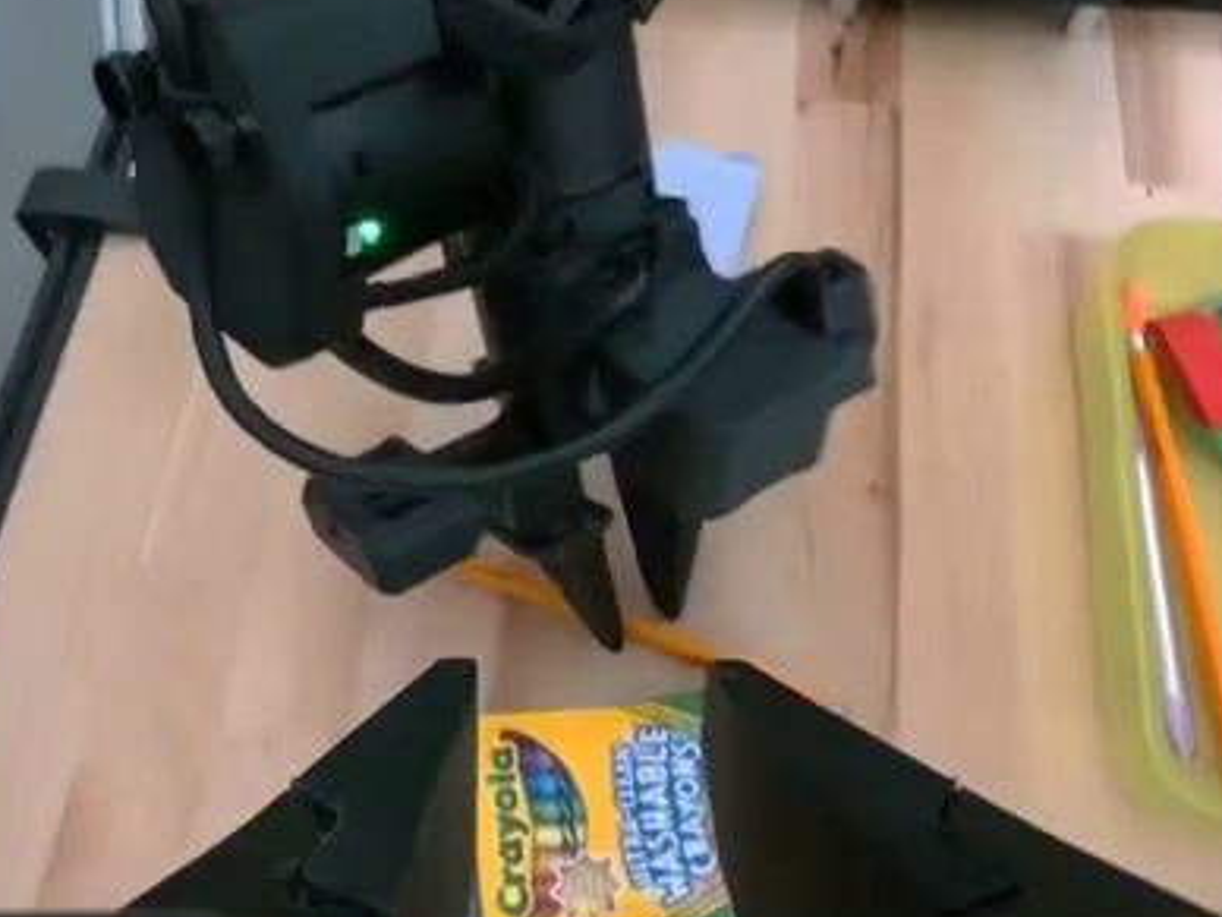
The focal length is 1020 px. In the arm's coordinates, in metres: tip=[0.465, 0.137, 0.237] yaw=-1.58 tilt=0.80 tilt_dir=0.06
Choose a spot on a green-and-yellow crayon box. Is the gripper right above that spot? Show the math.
Green-and-yellow crayon box: pixel (599, 874)
Spot straight below the gripper: (585, 892)
Gap right in the picture: about 0.005 m
Gap up in the picture: about 0.006 m
Picture right, in the arm's axes = (cos(yaw), sin(yaw)) = (cos(-1.58), sin(-1.58)) = (-0.009, -1.000)
Picture up, in the arm's axes = (-sin(yaw), cos(yaw)) = (1.000, -0.009)
Move = gap right * picture right + gap up * picture up = 0.005 * (-0.009, -1.000) + 0.006 * (1.000, -0.009) = (0.006, -0.005) m
New position = tip + move = (0.465, 0.137) + (0.006, -0.005) = (0.471, 0.132) m
Length of the move = sqrt(0.006^2 + (-0.005)^2) = 0.008 m
Lined up (within 0.02 m)? 0.008 < 0.02, so yes
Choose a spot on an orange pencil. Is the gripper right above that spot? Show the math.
Orange pencil: pixel (1217, 663)
Spot straight below the gripper: (585, 892)
Gap right in the picture: about 0.214 m
Gap up in the picture: about 0.074 m
Picture right, in the arm's axes = (cos(yaw), sin(yaw)) = (cos(-1.58), sin(-1.58)) = (-0.009, -1.000)
Picture up, in the arm's axes = (-sin(yaw), cos(yaw)) = (1.000, -0.009)
Move = gap right * picture right + gap up * picture up = 0.214 * (-0.009, -1.000) + 0.074 * (1.000, -0.009) = (0.072, -0.215) m
New position = tip + move = (0.465, 0.137) + (0.072, -0.215) = (0.537, -0.078) m
Length of the move = sqrt(0.072^2 + (-0.215)^2) = 0.227 m
Lined up (within 0.02 m)? 0.227 >= 0.02, so no
